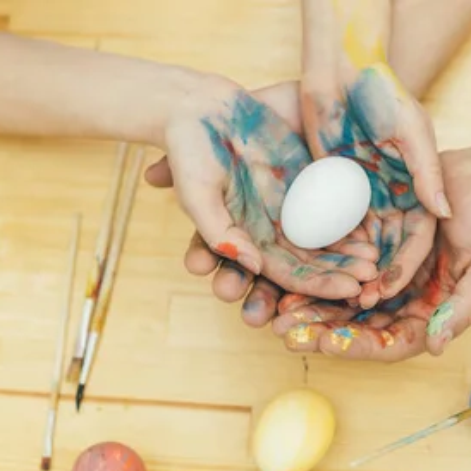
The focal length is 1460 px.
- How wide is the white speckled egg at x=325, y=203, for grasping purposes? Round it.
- 4 centimeters.
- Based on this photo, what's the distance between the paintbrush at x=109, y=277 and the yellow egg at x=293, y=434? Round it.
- 15 centimeters.
